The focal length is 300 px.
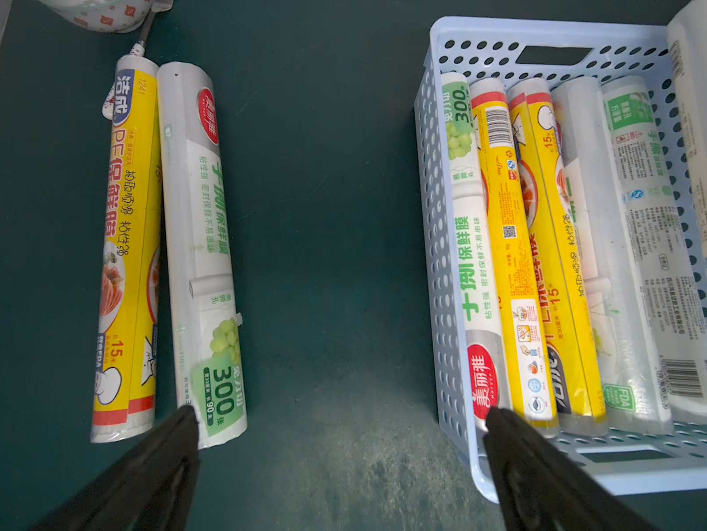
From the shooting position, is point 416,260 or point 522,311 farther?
point 416,260

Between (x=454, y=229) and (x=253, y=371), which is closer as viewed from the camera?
(x=454, y=229)

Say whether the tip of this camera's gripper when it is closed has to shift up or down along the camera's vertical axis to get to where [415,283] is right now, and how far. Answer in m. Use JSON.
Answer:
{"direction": "up", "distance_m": 0.032}

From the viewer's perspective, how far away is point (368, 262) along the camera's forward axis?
11.21 inches

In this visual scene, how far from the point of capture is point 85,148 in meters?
0.280

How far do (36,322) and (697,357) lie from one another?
55.2 centimetres

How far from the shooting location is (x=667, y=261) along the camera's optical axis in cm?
25.9

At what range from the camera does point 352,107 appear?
30.9 cm

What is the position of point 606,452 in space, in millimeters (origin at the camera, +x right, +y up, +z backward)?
(200, -139, -244)

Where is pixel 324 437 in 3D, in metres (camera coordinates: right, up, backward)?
(-0.026, -0.137, -0.258)

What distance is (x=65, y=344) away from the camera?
253mm

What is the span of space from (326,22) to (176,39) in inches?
6.41

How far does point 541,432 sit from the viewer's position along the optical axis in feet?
0.774

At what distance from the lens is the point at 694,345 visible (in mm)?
247

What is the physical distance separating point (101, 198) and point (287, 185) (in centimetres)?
17.5

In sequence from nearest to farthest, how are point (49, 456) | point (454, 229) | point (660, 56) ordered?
point (454, 229) < point (49, 456) < point (660, 56)

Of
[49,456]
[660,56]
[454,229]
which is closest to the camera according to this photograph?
[454,229]

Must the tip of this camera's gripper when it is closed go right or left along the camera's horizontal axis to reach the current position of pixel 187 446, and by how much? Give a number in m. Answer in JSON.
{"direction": "left", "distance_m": 0.047}

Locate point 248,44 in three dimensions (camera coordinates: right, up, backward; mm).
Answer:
(-113, 223, -311)

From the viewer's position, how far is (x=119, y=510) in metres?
0.063

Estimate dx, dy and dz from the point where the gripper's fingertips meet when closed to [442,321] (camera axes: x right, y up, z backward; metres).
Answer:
(0.075, 0.005, -0.151)

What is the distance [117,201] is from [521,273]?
0.342m

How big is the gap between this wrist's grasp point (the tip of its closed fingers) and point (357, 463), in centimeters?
19.4

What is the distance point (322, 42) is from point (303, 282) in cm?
24.8

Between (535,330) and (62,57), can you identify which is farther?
(62,57)

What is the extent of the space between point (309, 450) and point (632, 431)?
0.259 metres

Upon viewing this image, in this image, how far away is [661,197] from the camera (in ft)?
0.871
